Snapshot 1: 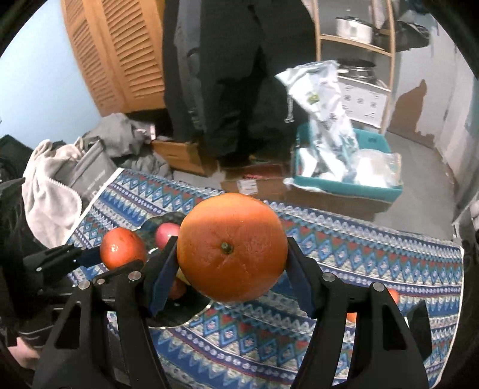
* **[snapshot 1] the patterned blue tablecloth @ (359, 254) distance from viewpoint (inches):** 11.4
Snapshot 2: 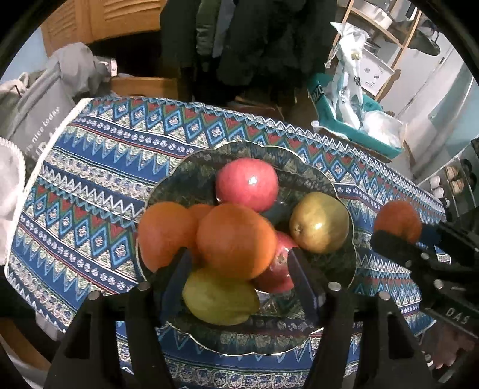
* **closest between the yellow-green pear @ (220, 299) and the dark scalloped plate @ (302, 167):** yellow-green pear
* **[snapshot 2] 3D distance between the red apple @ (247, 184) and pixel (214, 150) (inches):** 2.7
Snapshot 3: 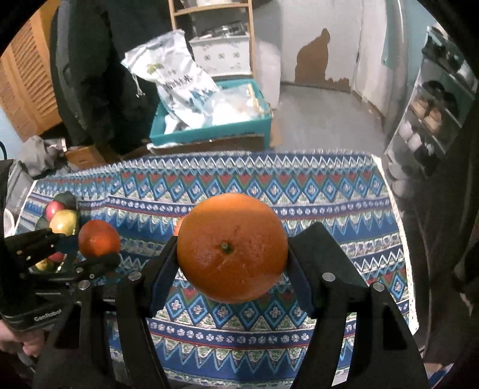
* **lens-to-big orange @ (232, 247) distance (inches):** 3.2
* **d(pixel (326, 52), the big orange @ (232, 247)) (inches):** 67.5
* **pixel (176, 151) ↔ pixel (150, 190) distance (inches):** 8.5
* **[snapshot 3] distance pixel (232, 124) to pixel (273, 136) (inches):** 8.2
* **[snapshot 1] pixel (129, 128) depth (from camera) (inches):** 30.3
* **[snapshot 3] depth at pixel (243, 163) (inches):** 13.5
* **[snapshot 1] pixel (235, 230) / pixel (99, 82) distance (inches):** 46.9
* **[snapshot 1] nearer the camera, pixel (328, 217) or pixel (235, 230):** pixel (235, 230)
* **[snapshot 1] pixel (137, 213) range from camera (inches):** 18.1
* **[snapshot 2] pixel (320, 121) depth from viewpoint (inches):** 17.1
